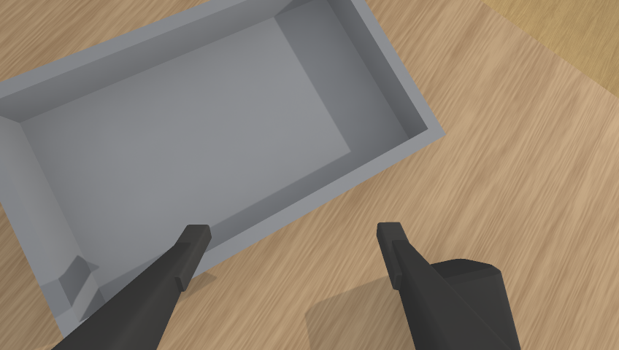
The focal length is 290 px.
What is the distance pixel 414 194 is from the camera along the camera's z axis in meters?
0.179

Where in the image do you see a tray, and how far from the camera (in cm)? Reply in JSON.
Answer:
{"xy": [197, 138], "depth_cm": 16.5}

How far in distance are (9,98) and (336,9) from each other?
182mm

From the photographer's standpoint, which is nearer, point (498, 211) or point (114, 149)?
point (114, 149)

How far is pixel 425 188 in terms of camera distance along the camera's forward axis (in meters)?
0.181

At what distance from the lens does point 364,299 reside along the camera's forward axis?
6.54 inches

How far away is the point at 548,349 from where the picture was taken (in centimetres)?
17.5

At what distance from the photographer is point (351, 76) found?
0.600 feet

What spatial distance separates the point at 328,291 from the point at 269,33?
161mm

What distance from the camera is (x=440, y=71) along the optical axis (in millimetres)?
195

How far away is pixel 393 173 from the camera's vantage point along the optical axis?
18.0 cm

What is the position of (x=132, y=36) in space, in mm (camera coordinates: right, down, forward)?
(-91, -71, 147)

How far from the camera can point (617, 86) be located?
134.3 cm

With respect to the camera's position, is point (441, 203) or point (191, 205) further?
point (441, 203)

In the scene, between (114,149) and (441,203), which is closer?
(114,149)

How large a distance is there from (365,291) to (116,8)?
22.6 centimetres

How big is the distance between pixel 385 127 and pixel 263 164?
8.0 centimetres

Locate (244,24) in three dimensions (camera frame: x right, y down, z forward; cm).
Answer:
(-3.9, -9.2, 17.5)
